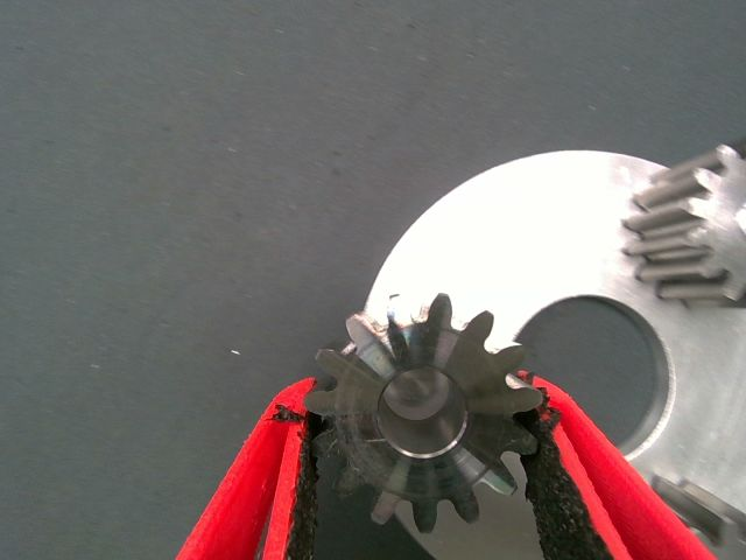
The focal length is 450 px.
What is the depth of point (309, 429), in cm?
8.2
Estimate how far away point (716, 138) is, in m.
0.139
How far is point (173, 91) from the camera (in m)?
0.137
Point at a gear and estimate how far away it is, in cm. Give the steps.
Position in the image: (398, 443)
Opposite edges: (389, 320), (475, 518)
Apparent size = √((475 − 389)² + (518 − 320)²) = 216 px
Real size ≈ 3.9 cm
Depth = focal length × real size / apparent size = 450 × 3.9 / 216 = 8.1 cm
